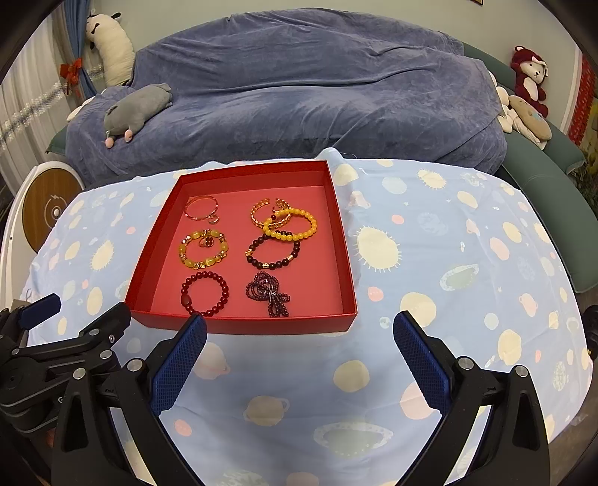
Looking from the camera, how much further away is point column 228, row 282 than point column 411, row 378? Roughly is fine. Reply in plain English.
The depth of point column 228, row 282 exceeds that of point column 411, row 378 by 8cm.
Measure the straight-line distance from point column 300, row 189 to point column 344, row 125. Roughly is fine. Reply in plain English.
In the real scene, point column 300, row 189 and point column 344, row 125 are separated by 55cm, point to point.
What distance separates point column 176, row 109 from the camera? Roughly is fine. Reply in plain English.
From the viewpoint of this photo, point column 176, row 109 is 87cm away.
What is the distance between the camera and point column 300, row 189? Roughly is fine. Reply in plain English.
The z-distance from the camera to point column 300, row 189 is 36cm.
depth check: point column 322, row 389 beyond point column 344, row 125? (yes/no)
No.
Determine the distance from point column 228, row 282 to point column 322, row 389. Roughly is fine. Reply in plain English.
Going straight from point column 228, row 282 to point column 322, row 389 covers 16cm.
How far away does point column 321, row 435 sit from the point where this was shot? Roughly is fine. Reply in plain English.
From the viewpoint of this photo, point column 321, row 435 is 16cm away.
